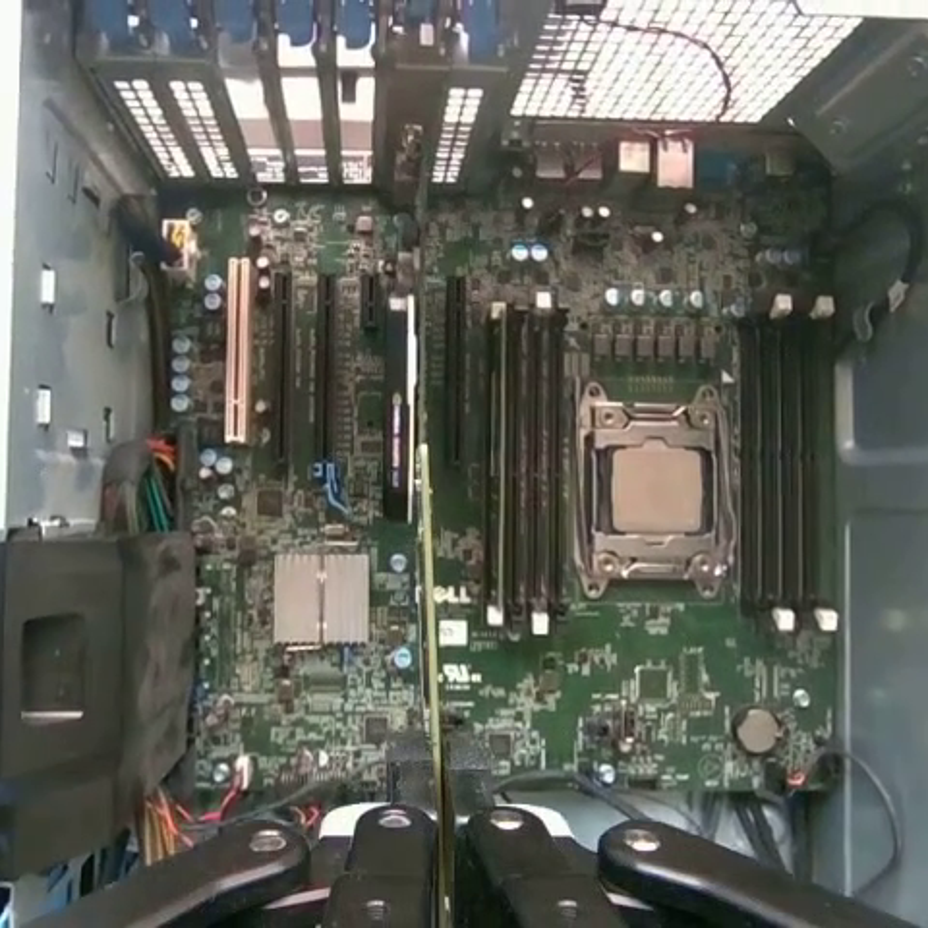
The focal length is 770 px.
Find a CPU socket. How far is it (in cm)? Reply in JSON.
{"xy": [654, 490], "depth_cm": 36.2}
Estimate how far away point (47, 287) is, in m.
0.241
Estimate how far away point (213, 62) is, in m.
0.262
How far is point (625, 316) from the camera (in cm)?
37.1
